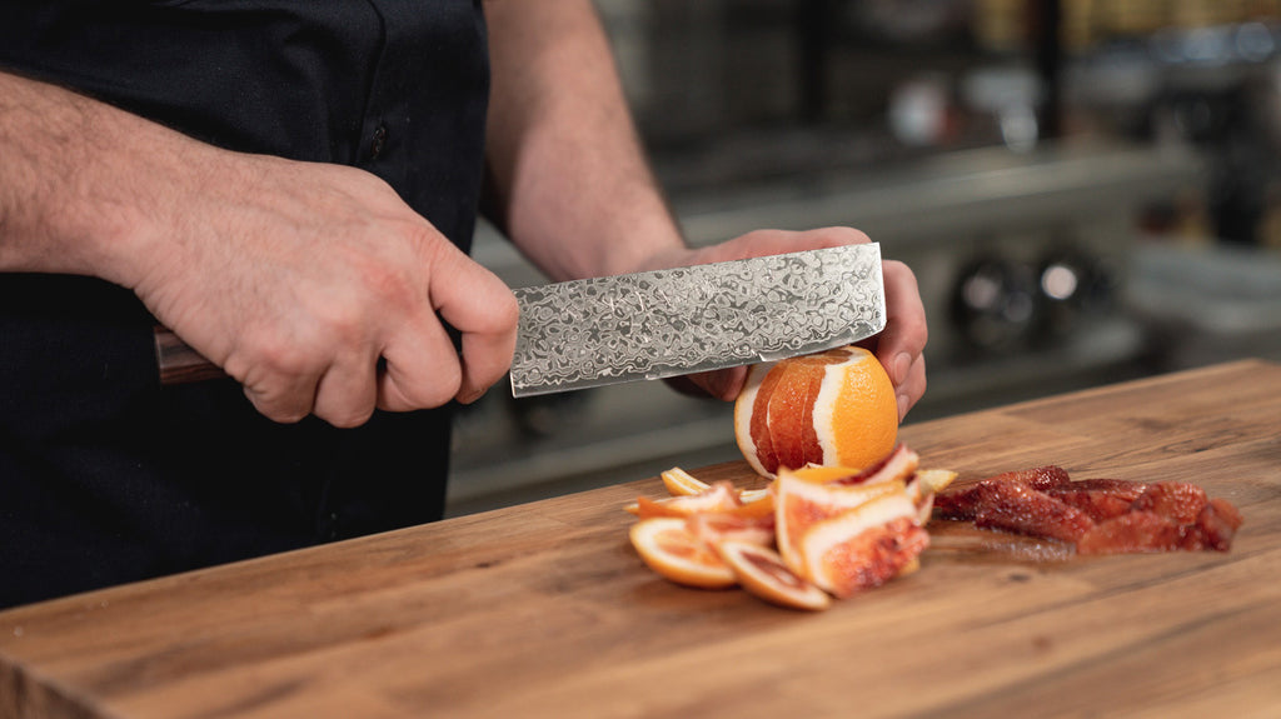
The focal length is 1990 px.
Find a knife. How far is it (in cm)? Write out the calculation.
Pixel: (669, 320)
Edges: (162, 377), (885, 294)
Span in pixels = √((885 - 162)² + (377 - 294)²) = 728 px
True span ≈ 29.6 cm
Depth = focal length × true span / span in pixels = 1990 × 29.6 / 728 = 80.9 cm
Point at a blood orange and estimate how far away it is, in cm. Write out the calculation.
Pixel: (816, 412)
Edges: (734, 424), (896, 399)
Span in pixels = √((896 - 734)² + (424 - 399)²) = 164 px
True span ≈ 6.6 cm
Depth = focal length × true span / span in pixels = 1990 × 6.6 / 164 = 80.1 cm
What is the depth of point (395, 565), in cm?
73.6
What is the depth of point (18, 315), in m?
0.78
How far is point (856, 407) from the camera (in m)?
0.79
